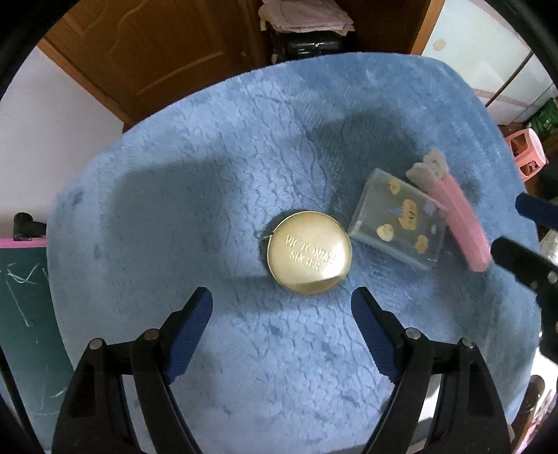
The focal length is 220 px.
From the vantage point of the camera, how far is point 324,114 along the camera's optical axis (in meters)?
0.158

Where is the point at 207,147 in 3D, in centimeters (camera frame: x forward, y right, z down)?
(16.4, -6.1, -7.2)

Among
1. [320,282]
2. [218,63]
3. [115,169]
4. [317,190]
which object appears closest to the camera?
[320,282]

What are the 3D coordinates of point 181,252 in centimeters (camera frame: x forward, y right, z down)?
(15.4, -7.6, 1.5)

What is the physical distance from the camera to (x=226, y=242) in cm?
15.2

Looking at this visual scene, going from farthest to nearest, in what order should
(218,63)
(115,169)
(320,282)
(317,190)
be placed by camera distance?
1. (218,63)
2. (115,169)
3. (317,190)
4. (320,282)

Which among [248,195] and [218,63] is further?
[218,63]

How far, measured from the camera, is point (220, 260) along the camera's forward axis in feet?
0.494

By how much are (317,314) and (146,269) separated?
0.464 ft

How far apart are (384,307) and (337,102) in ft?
0.562

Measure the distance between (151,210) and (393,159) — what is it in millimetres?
207

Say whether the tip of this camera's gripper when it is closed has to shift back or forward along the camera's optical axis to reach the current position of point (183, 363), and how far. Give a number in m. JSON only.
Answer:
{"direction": "back", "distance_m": 0.059}

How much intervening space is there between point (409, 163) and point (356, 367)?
16.5 cm

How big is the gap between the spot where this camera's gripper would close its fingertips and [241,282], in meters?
0.031

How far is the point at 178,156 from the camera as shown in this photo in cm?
16.6

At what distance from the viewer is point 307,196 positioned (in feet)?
0.494

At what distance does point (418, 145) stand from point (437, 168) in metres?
0.036

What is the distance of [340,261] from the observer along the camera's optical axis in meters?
0.129

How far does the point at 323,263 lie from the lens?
129 mm

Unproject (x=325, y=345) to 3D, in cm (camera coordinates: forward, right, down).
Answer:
(13.6, 3.3, 7.9)

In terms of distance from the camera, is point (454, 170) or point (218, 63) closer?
point (454, 170)

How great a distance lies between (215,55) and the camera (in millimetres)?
767

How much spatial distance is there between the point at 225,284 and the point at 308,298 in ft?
0.197

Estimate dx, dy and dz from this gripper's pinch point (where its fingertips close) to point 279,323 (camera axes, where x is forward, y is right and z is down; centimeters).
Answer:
(1.0, 0.0, 2.8)

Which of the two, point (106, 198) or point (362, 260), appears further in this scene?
point (106, 198)

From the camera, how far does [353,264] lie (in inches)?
5.58

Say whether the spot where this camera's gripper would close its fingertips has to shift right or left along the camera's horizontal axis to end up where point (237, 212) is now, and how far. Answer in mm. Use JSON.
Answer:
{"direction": "left", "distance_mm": 30}
